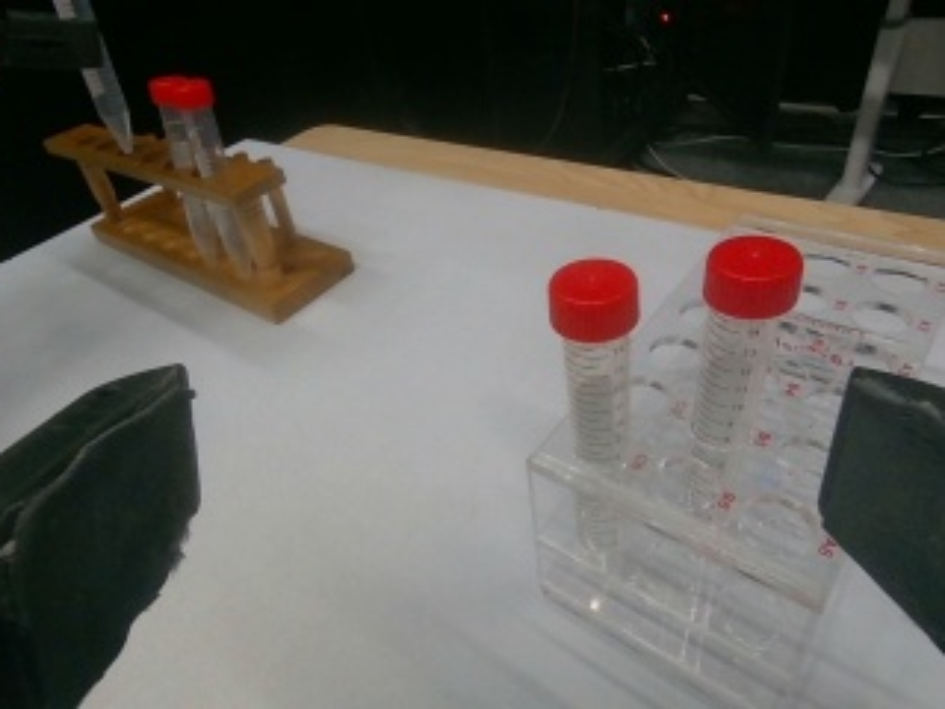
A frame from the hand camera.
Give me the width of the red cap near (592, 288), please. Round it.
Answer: About 2 cm.
